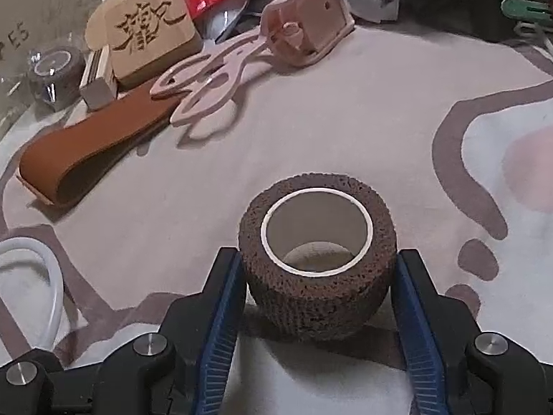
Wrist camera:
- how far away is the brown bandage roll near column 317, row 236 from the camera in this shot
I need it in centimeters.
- 12.5 centimeters.
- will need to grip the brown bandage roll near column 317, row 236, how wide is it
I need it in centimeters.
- 3.8 centimeters.
